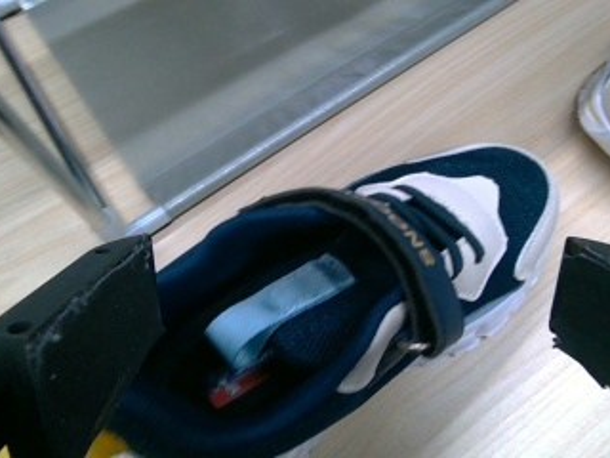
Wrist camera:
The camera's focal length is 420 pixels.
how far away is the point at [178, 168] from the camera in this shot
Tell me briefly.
Relative to the camera, the point at [178, 168] sits at a depth of 24.9 cm.
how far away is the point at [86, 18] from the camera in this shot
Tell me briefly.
Relative to the camera, the point at [86, 18] sits at a depth of 32.4 cm.
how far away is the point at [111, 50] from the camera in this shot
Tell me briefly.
Relative to the camera, the point at [111, 50] sits at a depth of 30.5 cm.
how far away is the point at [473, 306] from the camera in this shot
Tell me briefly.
Relative to the camera, the point at [473, 306] sits at a depth of 16.1 cm.
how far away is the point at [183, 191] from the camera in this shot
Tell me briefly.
Relative to the camera, the point at [183, 191] sits at a depth of 23.6 cm.
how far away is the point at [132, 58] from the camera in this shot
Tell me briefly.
Relative to the camera, the point at [132, 58] sits at a depth of 29.9 cm.
